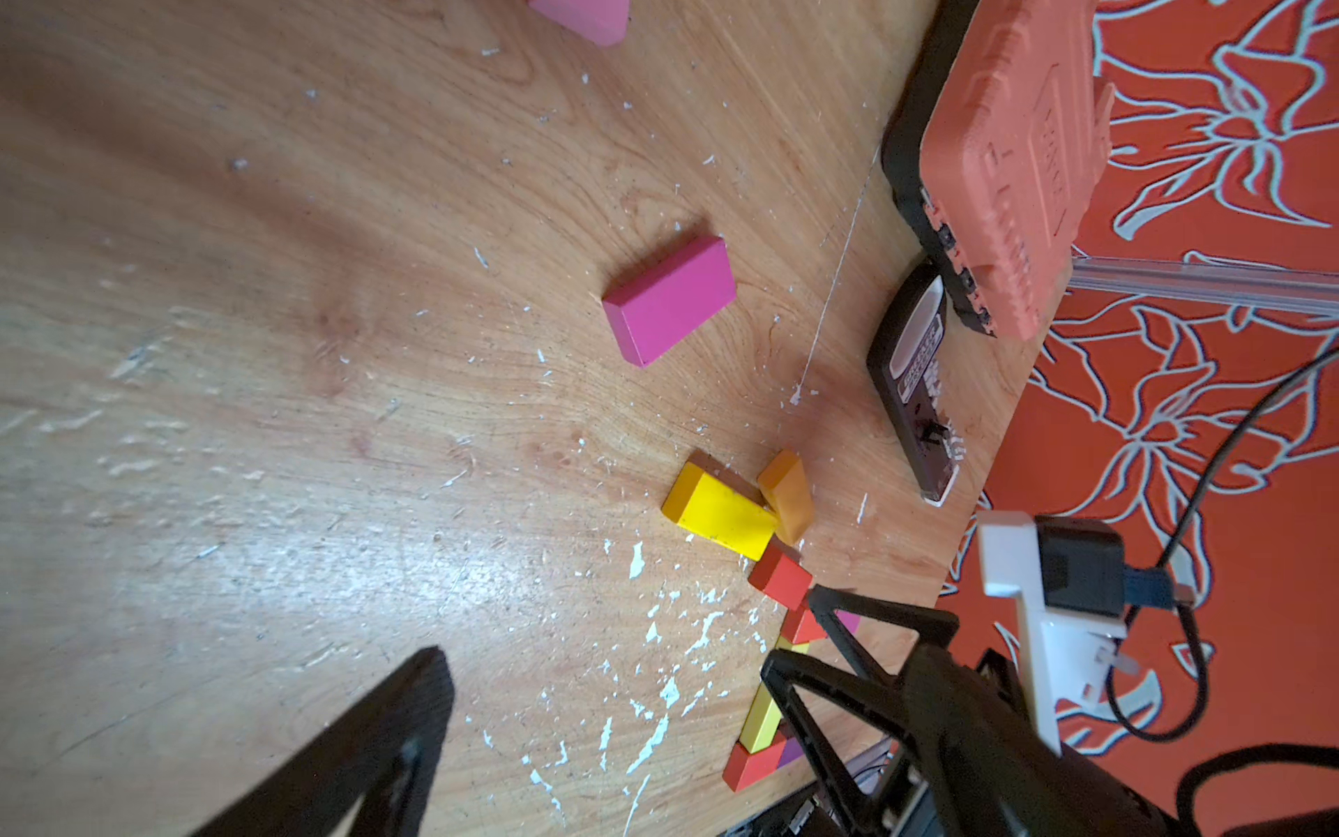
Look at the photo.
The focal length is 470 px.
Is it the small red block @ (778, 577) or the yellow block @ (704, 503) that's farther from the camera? The small red block
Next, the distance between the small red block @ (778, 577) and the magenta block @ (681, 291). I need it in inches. 8.3 in
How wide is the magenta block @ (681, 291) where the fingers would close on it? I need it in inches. 1.2 in
